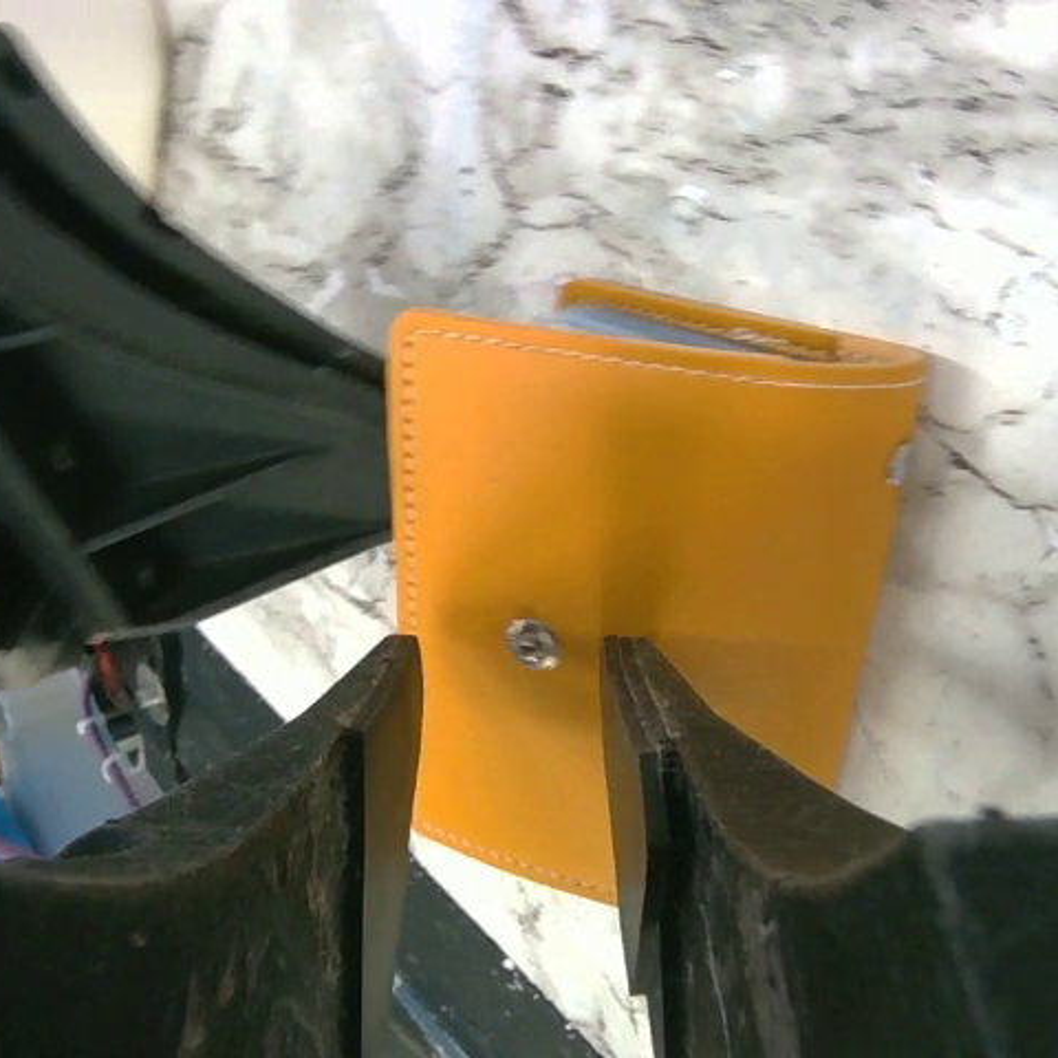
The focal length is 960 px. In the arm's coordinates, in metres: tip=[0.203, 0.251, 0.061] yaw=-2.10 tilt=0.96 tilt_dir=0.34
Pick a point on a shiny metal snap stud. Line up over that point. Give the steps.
Shiny metal snap stud: pixel (527, 633)
Where the gripper would land: (554, 637)
Offset right in the image ≈ -0.004 m
Offset up in the image ≈ 0.000 m
Image right, in the arm's axes = (cos(yaw), sin(yaw)) = (cos(-2.10), sin(-2.10)) = (-0.505, -0.863)
Image up, in the arm's axes = (-sin(yaw), cos(yaw)) = (0.863, -0.505)
Move = offset right · image right + offset up · image up = -0.004 · (-0.505, -0.863) + 0.000 · (0.863, -0.505) = (0.002, 0.003) m
New position = tip + move = (0.203, 0.251) + (0.002, 0.003) = (0.205, 0.254) m
Distance to move = √(0.002² + 0.003²) = 0.004 m
Already lined up (within 0.02 m)? 0.004 < 0.02, so yes
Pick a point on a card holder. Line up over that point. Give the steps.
Card holder: pixel (651, 441)
Where the gripper would land: (554, 637)
Offset right in the image ≈ 0.014 m
Offset up in the image ≈ 0.034 m
Image right, in the arm's axes = (cos(yaw), sin(yaw)) = (cos(-2.10), sin(-2.10)) = (-0.505, -0.863)
Image up, in the arm's axes = (-sin(yaw), cos(yaw)) = (0.863, -0.505)
Move = offset right · image right + offset up · image up = 0.014 · (-0.505, -0.863) + 0.034 · (0.863, -0.505) = (0.022, -0.029) m
New position = tip + move = (0.203, 0.251) + (0.022, -0.029) = (0.225, 0.222) m
Distance to move = √(0.022² + (-0.029)²) = 0.036 m
Already lined up (within 0.02 m)? 0.036 ≥ 0.02, so no
